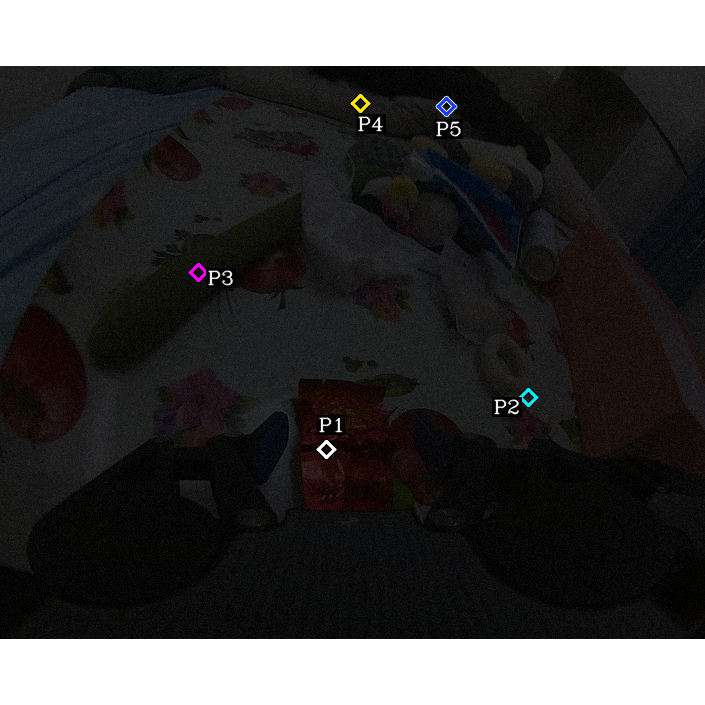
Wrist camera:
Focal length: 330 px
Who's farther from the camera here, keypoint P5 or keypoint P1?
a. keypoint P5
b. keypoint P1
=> a.
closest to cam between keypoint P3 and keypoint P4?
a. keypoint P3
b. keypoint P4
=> a.
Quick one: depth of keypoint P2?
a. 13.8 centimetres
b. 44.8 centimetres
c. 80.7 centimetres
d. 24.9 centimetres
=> d.
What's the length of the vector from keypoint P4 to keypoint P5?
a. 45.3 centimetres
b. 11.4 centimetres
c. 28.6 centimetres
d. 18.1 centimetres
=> d.
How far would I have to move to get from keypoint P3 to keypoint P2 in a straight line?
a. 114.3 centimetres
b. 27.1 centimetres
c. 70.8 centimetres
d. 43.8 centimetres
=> b.
